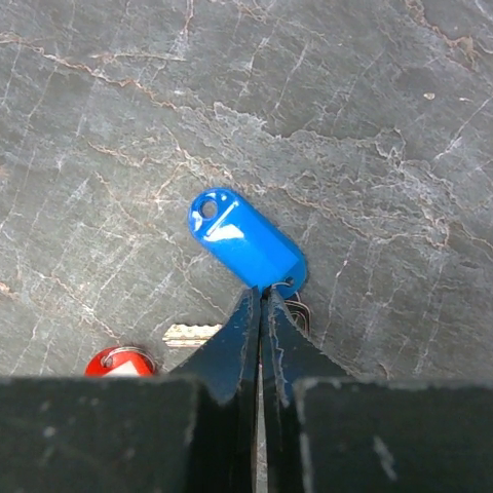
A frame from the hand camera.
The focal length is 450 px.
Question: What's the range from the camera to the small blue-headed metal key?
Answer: approximately 15.0 cm

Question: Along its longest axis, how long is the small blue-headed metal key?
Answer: approximately 4.9 cm

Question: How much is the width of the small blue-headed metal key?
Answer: approximately 2.1 cm

